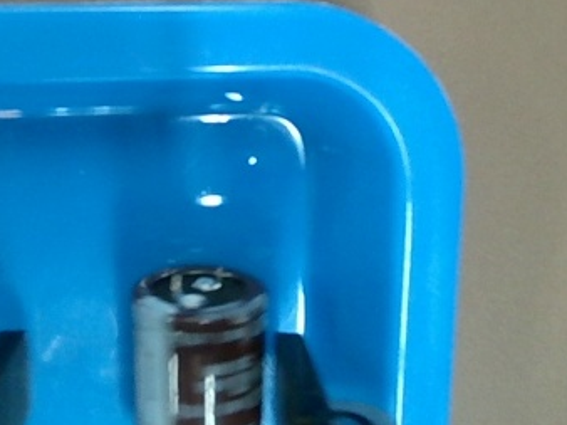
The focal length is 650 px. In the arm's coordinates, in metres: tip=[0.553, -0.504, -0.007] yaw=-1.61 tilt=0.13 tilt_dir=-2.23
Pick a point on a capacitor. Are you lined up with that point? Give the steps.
Capacitor: pixel (197, 316)
Spot straight below the gripper: (149, 386)
Error right in the picture ≈ 0.009 m
Error up in the picture ≈ 0.031 m
Picture right, in the arm's axes = (cos(yaw), sin(yaw)) = (cos(-1.61), sin(-1.61)) = (-0.039, -0.999)
Picture up, in the arm's axes = (-sin(yaw), cos(yaw)) = (0.999, -0.039)
Move = error right × picture right + error up × picture up = 0.009 × (-0.039, -0.999) + 0.031 × (0.999, -0.039) = (0.031, -0.010) m
Target = tip + move = (0.553, -0.504) + (0.031, -0.010) = (0.584, -0.514) m
Distance to move = √(0.031² + (-0.010)²) = 0.033 m
Lined up (within 0.02 m)? 0.033 ≥ 0.02, so no
